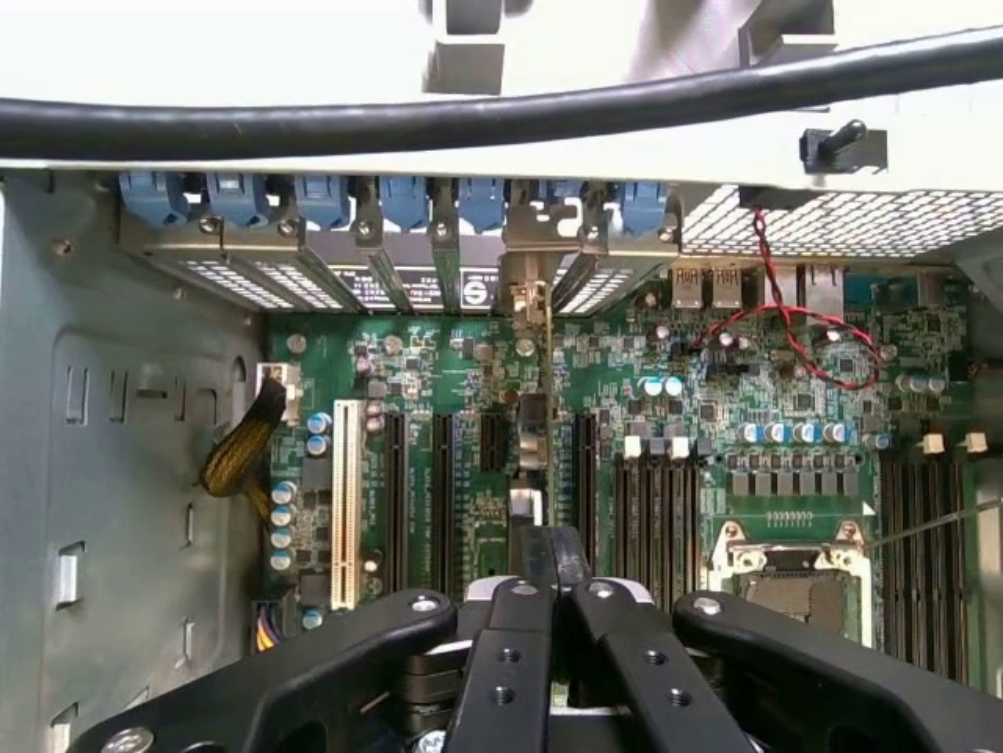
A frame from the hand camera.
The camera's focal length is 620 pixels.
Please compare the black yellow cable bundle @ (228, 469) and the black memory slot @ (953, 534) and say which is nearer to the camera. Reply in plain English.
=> Of the two, the black yellow cable bundle @ (228, 469) and the black memory slot @ (953, 534), the one nearest the camera is the black yellow cable bundle.
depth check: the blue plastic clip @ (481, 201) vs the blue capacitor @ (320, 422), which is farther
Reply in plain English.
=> Ranking the blue plastic clip @ (481, 201) and the blue capacitor @ (320, 422) by depth, the farther comes out as the blue capacitor.
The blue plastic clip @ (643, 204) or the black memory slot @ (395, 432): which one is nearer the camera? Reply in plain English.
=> Comparing how far the blue plastic clip @ (643, 204) and the black memory slot @ (395, 432) are from the camera, the nearer is the blue plastic clip.
